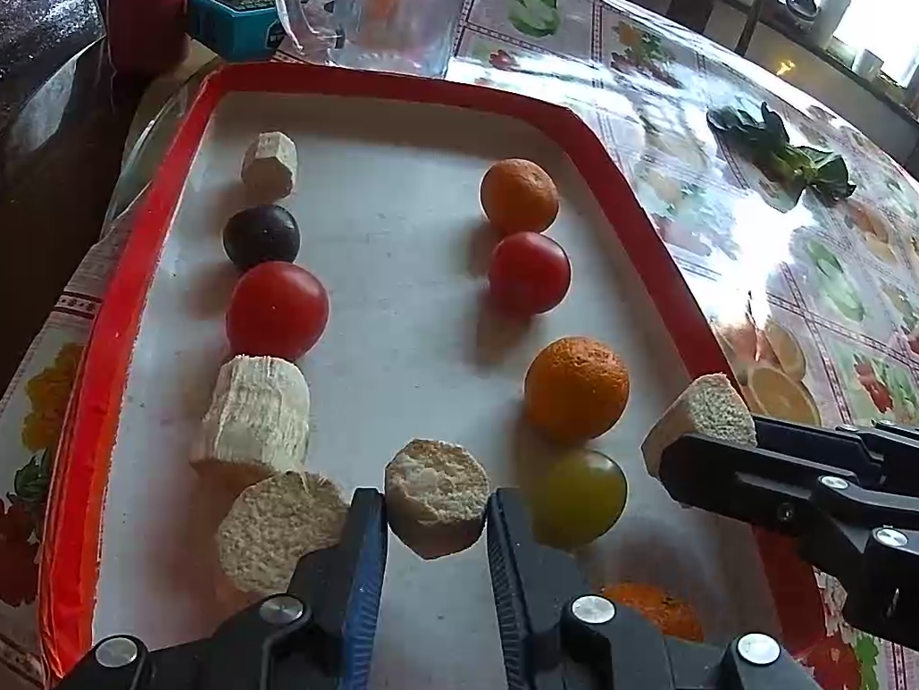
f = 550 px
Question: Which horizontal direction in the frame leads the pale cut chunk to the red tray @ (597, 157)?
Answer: right

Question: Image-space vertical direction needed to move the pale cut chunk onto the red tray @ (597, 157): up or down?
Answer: up

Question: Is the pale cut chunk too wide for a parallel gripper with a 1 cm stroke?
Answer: yes

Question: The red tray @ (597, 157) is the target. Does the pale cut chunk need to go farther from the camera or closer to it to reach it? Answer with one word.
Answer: farther

